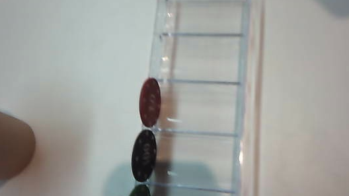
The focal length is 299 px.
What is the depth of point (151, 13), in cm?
27.1
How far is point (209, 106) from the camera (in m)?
0.243
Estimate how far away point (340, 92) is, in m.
0.230
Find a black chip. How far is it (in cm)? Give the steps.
Pixel: (143, 154)
Opposite edges: (142, 181), (145, 129)
Apparent size = sqrt((145 - 142)**2 + (181 - 129)**2) = 52 px
True size ~ 3.8 cm
Distance from the camera = focal length * true size / apparent size = 299 * 3.8 / 52 = 21.9 cm
